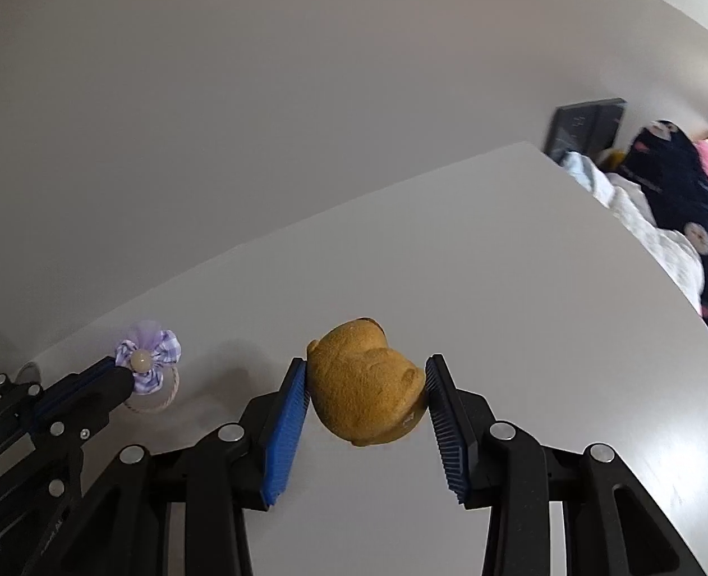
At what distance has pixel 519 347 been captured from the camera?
8.14 inches

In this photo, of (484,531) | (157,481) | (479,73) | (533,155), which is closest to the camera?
(157,481)

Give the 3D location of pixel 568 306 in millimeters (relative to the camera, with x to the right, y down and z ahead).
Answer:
(157, 14, 217)

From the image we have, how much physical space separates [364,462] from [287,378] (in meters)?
0.106

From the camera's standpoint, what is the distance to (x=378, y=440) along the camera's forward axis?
10.3 cm

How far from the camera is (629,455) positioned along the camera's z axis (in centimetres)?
15.1

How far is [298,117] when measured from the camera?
213 millimetres

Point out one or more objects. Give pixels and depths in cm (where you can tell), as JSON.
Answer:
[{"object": "brown bear-head squishy toy", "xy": [365, 388], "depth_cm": 10.2}, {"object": "navy plush", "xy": [702, 217]}]

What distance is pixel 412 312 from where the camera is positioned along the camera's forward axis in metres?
0.230

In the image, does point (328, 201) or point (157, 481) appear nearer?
point (157, 481)

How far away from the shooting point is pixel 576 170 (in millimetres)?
355

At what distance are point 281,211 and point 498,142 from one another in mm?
230

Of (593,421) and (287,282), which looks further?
(287,282)

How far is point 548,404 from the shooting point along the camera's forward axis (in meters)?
0.183

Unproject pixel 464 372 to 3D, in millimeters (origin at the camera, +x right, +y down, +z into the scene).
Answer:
(68, 53, 203)

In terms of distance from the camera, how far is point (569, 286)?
0.226 m

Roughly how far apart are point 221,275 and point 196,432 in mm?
125

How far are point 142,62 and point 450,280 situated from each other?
249 mm
